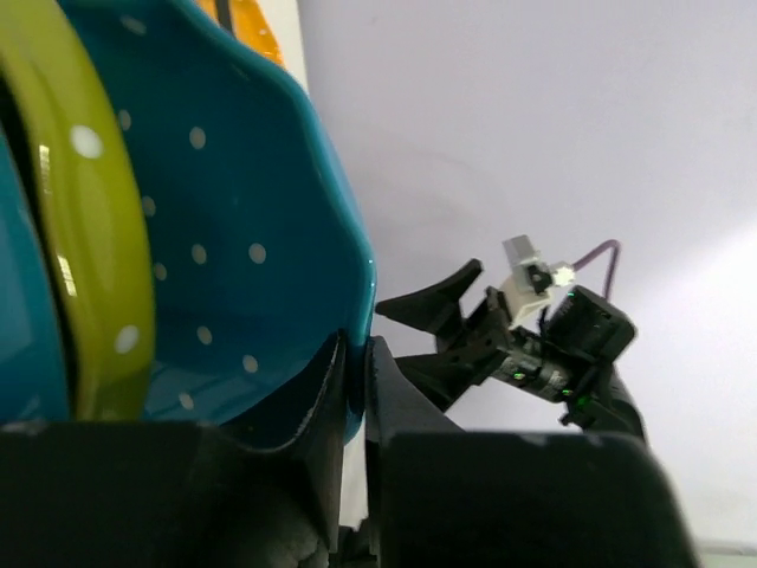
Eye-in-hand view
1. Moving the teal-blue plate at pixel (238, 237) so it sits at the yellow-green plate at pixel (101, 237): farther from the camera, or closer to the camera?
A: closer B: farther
A
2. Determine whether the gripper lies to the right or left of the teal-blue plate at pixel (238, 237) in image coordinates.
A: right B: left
A
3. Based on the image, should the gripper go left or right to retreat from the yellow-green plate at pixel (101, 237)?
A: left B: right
B
